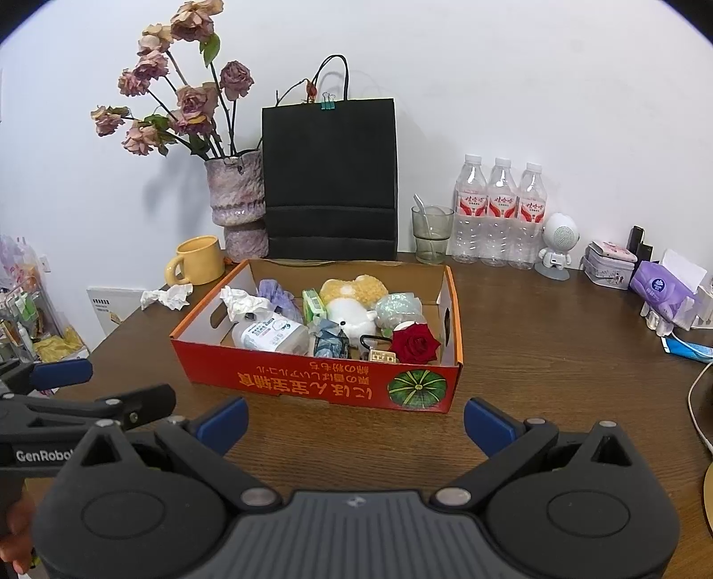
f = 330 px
Measured in 3D, the distance from pixel column 365, row 397 to pixel column 589, row 206 is 65.2 centimeters.
Along the camera's viewing axis, the plush toy located at column 352, row 307 is 43.6 centimeters out.
The depth at the red cardboard box located at column 285, row 383 is 35.4 centimeters.
The depth at pixel column 498, row 133 is 54.8 centimeters.
